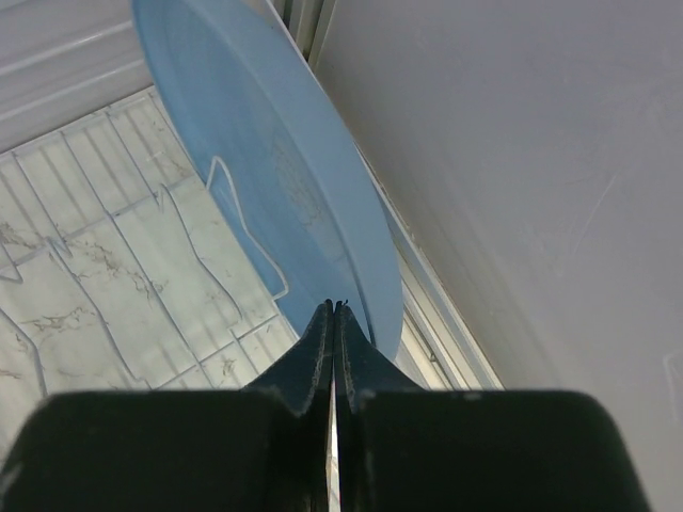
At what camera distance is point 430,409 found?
3.4 cm

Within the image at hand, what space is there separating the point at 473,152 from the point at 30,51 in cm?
24.2

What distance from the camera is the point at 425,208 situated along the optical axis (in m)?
0.323

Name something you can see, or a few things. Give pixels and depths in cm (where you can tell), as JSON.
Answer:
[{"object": "white dish rack", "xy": [96, 245], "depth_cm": 27.8}, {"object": "light blue plate", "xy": [278, 160]}]

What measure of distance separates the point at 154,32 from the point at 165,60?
17 millimetres

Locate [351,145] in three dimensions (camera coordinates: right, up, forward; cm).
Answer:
(0.3, 3.0, 11.2)

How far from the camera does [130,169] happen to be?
0.287m

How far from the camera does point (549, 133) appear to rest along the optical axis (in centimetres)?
19.2

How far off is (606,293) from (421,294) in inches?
5.29

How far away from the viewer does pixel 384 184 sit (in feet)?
1.170

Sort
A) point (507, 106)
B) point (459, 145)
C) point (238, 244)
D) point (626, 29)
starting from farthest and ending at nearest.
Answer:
point (238, 244), point (459, 145), point (507, 106), point (626, 29)

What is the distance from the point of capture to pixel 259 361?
29.4cm

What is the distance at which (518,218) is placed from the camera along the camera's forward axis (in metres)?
0.242

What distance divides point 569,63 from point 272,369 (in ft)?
0.545

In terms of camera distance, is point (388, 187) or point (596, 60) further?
point (388, 187)

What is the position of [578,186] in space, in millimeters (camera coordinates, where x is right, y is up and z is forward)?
(112, 33, 194)

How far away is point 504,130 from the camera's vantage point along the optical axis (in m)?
0.215
